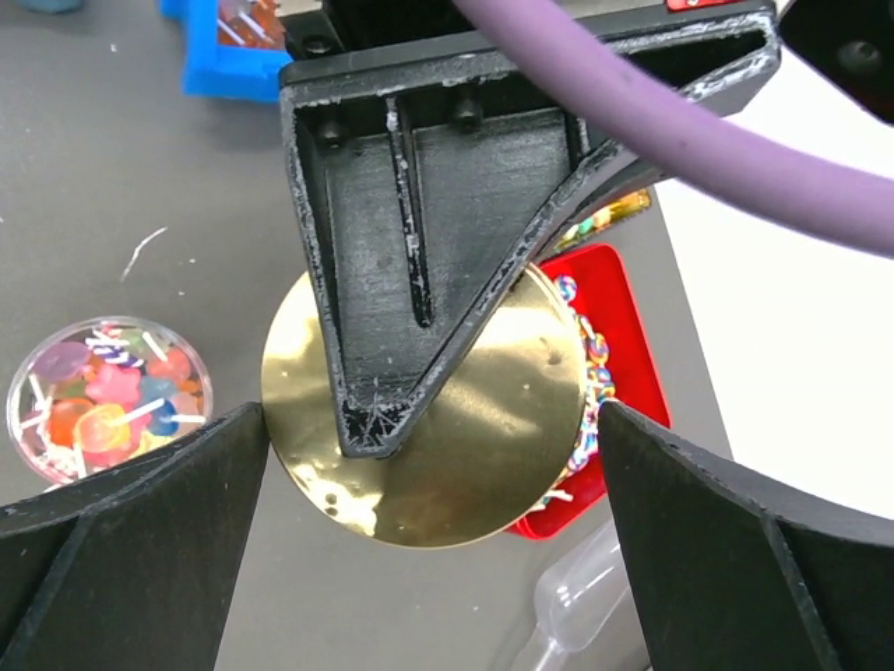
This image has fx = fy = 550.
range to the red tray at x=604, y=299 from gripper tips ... 367 millimetres
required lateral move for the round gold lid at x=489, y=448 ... right
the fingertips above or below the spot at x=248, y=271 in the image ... below
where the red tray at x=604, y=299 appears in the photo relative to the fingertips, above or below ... above
